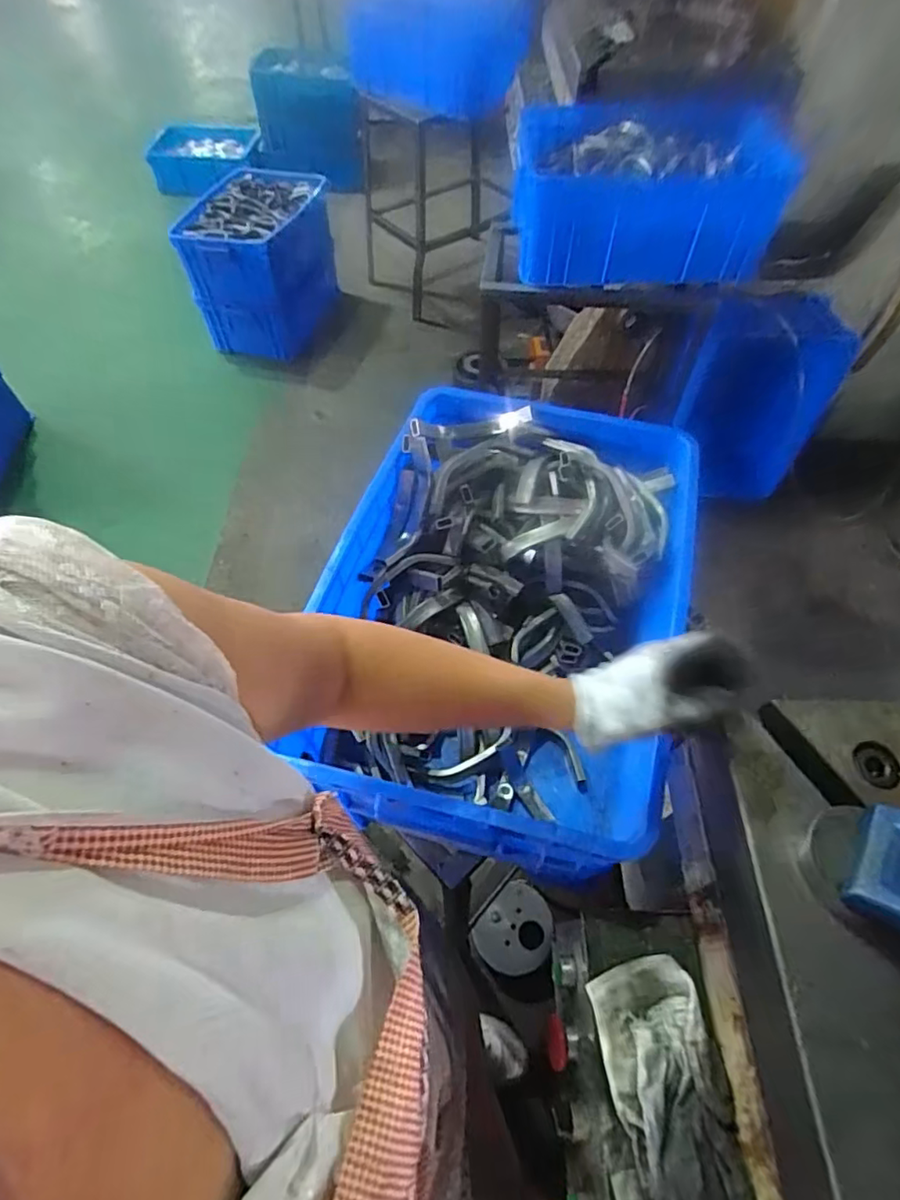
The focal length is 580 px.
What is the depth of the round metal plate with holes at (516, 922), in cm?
109.8
